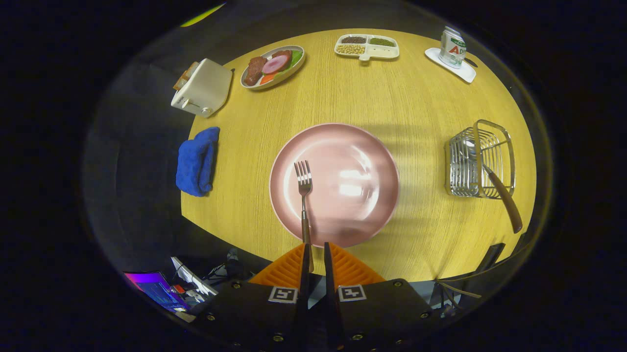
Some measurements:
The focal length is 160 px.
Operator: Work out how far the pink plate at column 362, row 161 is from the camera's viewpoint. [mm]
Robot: Around 235 mm
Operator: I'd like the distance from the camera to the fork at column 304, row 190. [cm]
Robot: Around 25.9 cm
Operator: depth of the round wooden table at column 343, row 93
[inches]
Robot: Around 10.2 in
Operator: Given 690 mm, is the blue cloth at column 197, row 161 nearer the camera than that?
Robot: Yes
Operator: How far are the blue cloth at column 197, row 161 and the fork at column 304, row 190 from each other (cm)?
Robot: Around 27.8 cm
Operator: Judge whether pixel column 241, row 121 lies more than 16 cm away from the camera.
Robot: Yes
